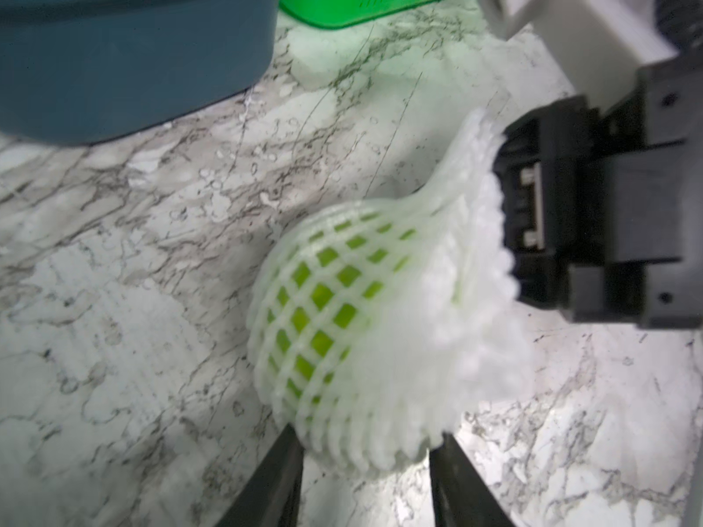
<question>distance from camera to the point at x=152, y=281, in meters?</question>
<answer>0.120 meters</answer>
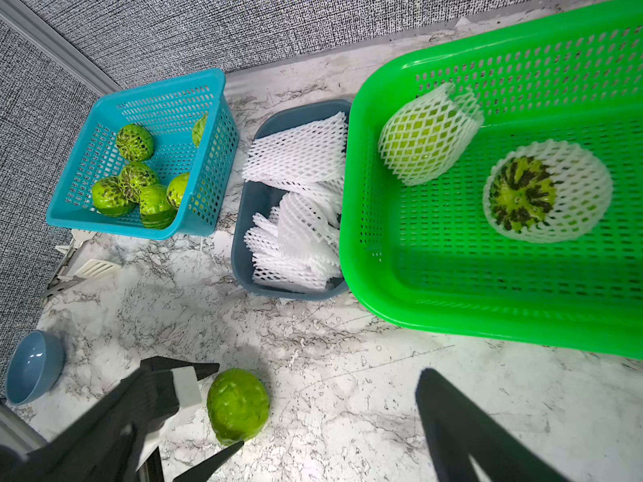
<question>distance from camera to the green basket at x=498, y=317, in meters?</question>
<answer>0.221 meters</answer>
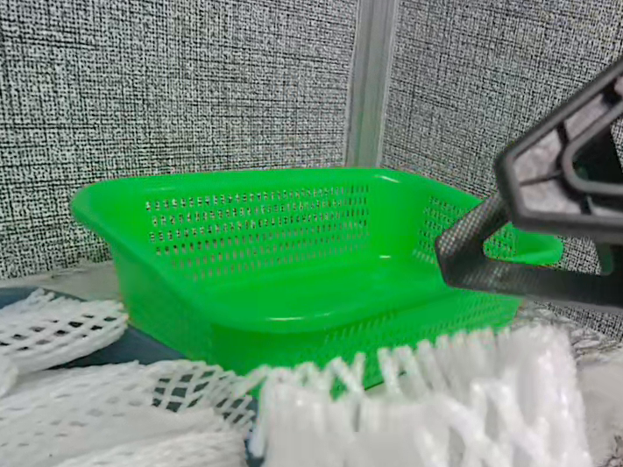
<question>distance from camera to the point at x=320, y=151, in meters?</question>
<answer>0.858 meters</answer>
